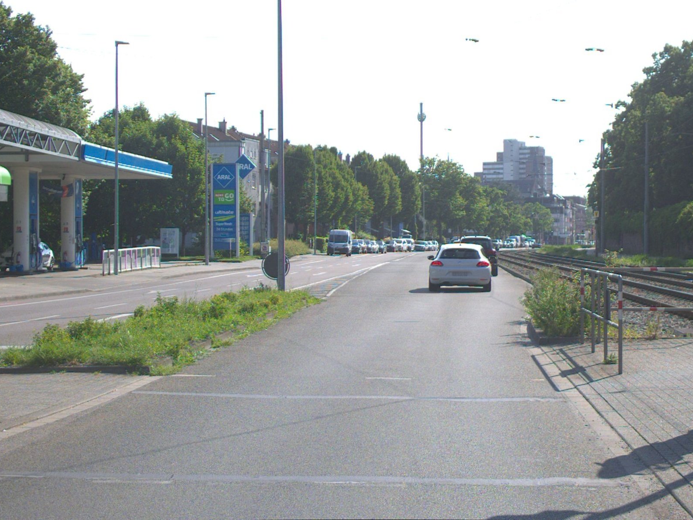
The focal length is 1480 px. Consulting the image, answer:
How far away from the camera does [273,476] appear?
9443 mm

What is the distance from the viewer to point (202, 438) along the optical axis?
11.1 m

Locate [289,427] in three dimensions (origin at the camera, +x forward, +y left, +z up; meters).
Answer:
(11.71, 0.45, -1.31)

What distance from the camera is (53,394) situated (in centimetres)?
1362

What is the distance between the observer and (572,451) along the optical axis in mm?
10567

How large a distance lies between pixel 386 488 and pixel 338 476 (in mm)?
585

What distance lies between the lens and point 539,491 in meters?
8.96

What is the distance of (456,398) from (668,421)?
2564mm

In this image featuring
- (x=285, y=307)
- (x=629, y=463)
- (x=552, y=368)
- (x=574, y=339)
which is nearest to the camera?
(x=629, y=463)

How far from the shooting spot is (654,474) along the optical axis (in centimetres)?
959

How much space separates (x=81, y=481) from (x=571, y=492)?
302 centimetres

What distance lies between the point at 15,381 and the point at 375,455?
5.75 m

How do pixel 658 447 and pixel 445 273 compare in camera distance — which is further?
pixel 445 273

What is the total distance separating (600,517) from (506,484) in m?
1.12

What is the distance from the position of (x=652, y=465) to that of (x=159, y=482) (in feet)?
10.9

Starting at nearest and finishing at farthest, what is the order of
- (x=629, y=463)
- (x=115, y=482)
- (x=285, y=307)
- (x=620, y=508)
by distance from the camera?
(x=620, y=508) < (x=115, y=482) < (x=629, y=463) < (x=285, y=307)

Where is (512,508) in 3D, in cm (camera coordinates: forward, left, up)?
(847, -95, -141)

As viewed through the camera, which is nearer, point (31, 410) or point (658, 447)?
point (658, 447)

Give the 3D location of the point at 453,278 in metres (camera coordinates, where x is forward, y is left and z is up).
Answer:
(41.79, -3.01, -0.53)

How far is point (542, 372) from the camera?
16.6 meters

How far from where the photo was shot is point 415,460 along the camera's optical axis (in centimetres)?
1016

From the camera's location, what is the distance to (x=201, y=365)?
17.2 m

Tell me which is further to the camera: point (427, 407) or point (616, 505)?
point (427, 407)
